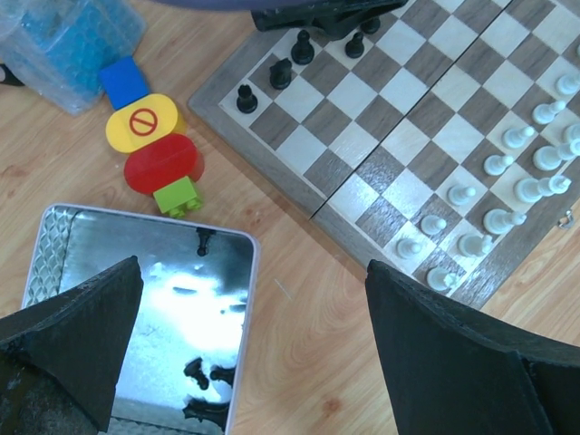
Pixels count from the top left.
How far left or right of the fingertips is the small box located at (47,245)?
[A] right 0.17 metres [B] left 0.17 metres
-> [B] left 0.17 metres
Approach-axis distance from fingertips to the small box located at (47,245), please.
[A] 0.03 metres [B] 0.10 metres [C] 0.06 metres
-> [B] 0.10 metres
